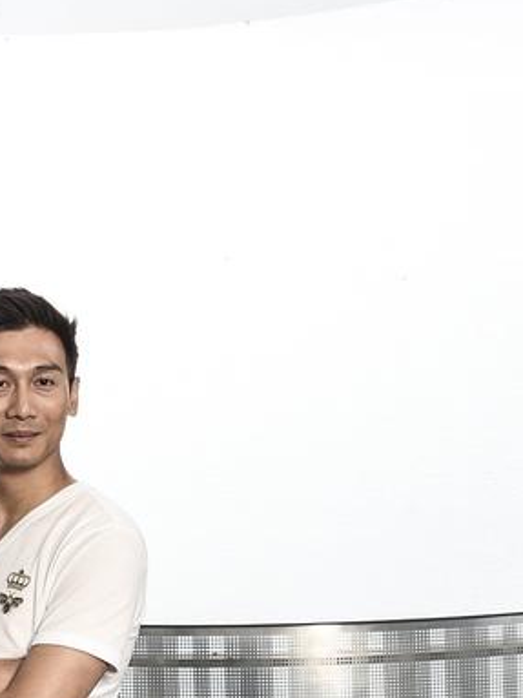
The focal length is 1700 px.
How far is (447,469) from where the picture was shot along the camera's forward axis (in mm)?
9412

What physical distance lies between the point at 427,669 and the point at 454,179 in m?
3.71

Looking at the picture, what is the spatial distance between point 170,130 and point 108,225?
686 mm

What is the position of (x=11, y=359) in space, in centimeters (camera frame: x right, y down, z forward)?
(-49, 2, 334)

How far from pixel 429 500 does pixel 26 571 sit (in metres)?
6.48

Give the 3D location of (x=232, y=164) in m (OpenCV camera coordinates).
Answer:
(-0.17, -1.09, 10.09)

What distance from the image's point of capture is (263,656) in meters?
6.31

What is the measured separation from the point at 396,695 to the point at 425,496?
10.5 ft

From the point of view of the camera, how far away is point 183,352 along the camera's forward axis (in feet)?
33.2

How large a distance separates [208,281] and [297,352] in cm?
71

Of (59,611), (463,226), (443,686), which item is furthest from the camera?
(463,226)

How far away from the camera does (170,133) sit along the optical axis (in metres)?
10.2

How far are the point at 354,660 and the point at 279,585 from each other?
11.8 ft

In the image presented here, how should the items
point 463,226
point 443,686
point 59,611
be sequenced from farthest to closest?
point 463,226
point 443,686
point 59,611

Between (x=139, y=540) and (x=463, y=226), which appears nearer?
(x=139, y=540)

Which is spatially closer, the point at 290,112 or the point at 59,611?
the point at 59,611

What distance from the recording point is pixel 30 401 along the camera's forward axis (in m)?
3.27

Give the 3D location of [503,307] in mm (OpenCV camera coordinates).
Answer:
(1308, -227, 9200)

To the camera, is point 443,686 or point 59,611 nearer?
point 59,611

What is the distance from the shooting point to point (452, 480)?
940cm

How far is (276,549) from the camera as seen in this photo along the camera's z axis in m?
9.92

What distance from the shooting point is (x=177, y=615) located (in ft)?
33.0

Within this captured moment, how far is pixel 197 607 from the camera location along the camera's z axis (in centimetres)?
1007
